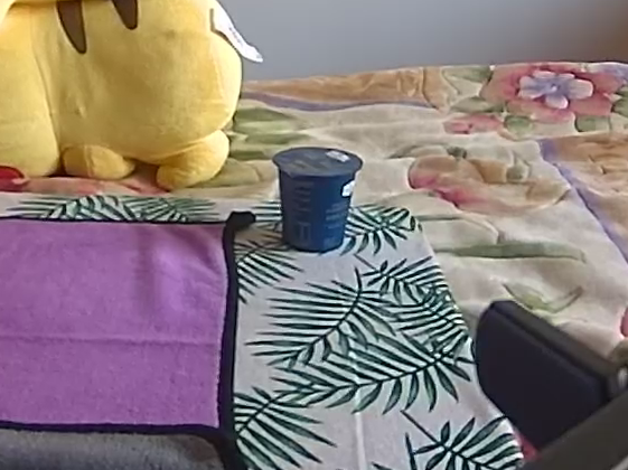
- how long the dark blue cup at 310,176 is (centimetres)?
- A ruler laid along the dark blue cup at 310,176 would read about 7.9 cm.
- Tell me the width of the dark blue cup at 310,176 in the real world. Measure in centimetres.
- To fit around the dark blue cup at 310,176, the fingers should spread 5.3 cm.
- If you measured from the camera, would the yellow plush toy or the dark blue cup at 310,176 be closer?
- Depth-wise, of the yellow plush toy and the dark blue cup at 310,176, the nearer is the dark blue cup.
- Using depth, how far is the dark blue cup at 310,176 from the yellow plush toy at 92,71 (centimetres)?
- Taking depth into account, the dark blue cup at 310,176 and the yellow plush toy at 92,71 are 29.7 cm apart.
